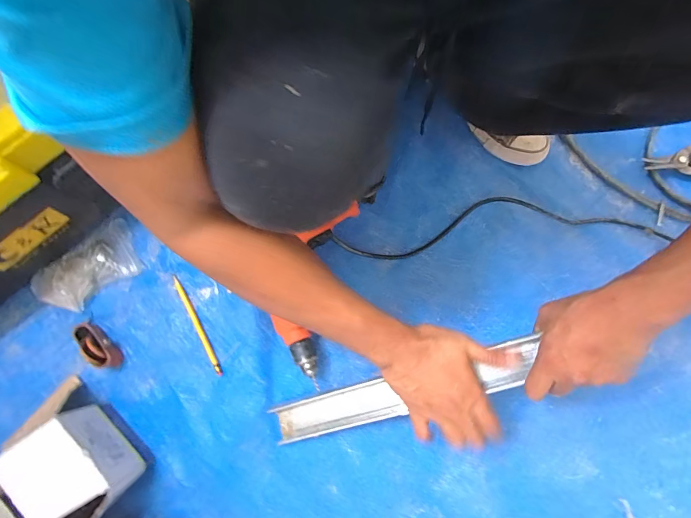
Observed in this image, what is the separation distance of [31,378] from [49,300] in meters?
0.111

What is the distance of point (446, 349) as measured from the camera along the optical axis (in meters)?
0.403

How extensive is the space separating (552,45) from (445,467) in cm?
51.7

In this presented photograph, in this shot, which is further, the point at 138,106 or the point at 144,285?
the point at 144,285

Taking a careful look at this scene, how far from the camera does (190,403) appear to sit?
1.618 feet

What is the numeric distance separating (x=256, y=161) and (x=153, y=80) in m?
0.066

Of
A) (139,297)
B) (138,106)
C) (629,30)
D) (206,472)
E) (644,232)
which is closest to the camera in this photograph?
(138,106)

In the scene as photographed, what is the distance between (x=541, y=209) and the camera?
0.597 meters

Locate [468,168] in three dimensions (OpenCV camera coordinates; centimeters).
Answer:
(20.9, -15.4, 59.3)

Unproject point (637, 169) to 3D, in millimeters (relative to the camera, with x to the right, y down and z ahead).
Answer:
(509, -156, 610)

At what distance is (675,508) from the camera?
48.3 centimetres

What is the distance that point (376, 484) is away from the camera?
484 mm

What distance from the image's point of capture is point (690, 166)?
58.7cm

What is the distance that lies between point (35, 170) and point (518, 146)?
67.3cm

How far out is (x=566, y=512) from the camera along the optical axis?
0.479 metres

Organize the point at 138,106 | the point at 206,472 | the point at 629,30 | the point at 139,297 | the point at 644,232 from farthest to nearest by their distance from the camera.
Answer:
the point at 644,232 > the point at 139,297 > the point at 206,472 > the point at 629,30 > the point at 138,106

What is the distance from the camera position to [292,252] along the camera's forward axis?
0.325m

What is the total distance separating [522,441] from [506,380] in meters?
0.148

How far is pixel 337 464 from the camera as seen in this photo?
49.0cm

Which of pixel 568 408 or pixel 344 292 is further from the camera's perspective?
pixel 568 408

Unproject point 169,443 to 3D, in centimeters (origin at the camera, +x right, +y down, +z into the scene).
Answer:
(-24.1, 25.2, 48.0)

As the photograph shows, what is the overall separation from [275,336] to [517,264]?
1.310 ft

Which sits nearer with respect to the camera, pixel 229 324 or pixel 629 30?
pixel 629 30
